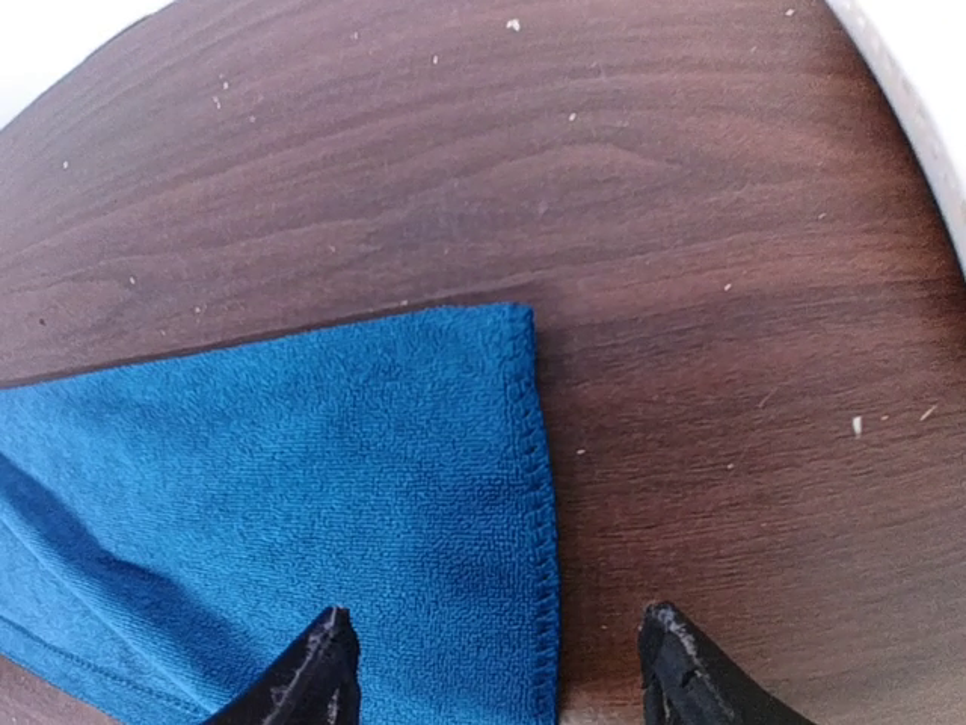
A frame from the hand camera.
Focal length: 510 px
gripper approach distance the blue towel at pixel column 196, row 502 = 4.6 cm
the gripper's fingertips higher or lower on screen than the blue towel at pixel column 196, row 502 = lower
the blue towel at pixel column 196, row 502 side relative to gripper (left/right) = left
